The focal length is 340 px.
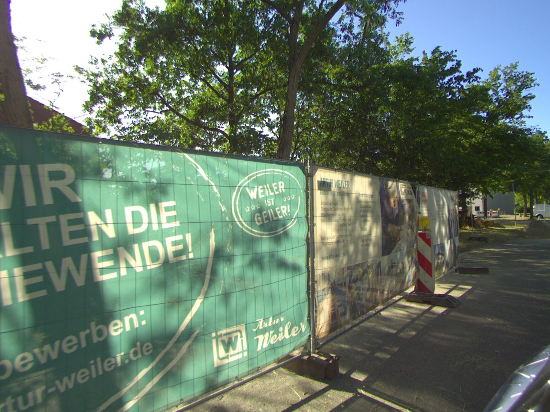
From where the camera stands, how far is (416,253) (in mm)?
5931

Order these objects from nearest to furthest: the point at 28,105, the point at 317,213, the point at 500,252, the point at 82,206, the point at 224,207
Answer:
the point at 82,206 → the point at 224,207 → the point at 317,213 → the point at 28,105 → the point at 500,252

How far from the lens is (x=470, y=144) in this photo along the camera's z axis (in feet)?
62.4

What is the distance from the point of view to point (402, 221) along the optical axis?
5.33 meters

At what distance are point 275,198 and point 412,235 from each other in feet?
11.9

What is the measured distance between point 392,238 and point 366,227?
81 centimetres

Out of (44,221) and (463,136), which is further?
(463,136)

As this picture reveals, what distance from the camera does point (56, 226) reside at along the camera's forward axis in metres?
1.87

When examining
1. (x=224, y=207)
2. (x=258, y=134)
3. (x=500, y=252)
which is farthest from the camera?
(x=258, y=134)

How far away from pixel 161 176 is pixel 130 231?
0.43m

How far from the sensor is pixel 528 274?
8.09 m

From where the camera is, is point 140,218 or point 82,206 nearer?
point 82,206

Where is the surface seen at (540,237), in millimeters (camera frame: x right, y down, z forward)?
(13506, 1524, 18457)

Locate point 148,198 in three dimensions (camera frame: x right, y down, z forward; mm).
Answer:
(-866, -47, 2277)

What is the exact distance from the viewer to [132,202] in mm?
2191

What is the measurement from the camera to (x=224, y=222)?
268 cm

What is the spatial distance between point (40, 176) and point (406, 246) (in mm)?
5388

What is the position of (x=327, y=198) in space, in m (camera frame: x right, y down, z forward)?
(0.55, -0.08, 3.68)

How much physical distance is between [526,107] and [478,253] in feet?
44.7

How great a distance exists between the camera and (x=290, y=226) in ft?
10.5

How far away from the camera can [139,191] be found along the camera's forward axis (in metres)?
2.22

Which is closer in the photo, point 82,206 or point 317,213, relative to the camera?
point 82,206

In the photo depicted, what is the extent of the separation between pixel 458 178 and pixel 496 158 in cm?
462
